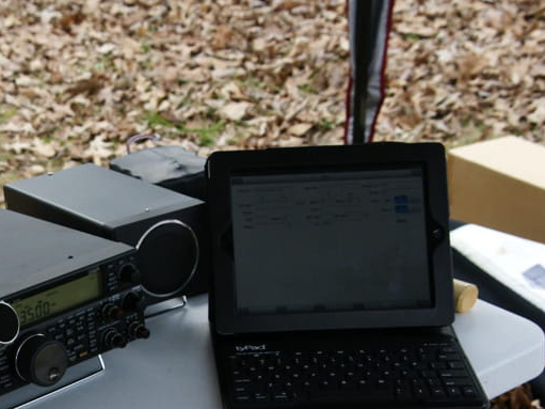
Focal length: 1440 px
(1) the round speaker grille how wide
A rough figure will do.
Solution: 8 cm
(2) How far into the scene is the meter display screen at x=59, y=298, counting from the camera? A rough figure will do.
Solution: 131 cm
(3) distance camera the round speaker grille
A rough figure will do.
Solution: 146 cm
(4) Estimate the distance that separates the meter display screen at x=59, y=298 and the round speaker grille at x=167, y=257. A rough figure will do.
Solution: 19 cm
